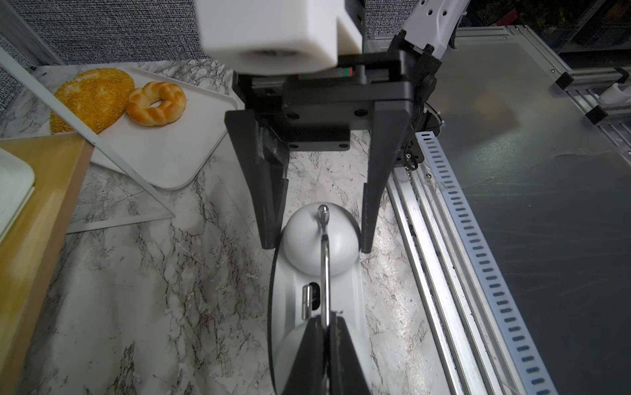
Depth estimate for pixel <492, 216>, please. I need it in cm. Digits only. 36.9
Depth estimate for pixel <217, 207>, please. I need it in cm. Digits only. 36.2
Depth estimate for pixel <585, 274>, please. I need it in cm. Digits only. 32.7
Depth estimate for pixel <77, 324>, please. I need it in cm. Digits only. 28.3
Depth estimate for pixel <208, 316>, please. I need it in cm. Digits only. 29.1
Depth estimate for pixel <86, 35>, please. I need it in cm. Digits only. 53.0
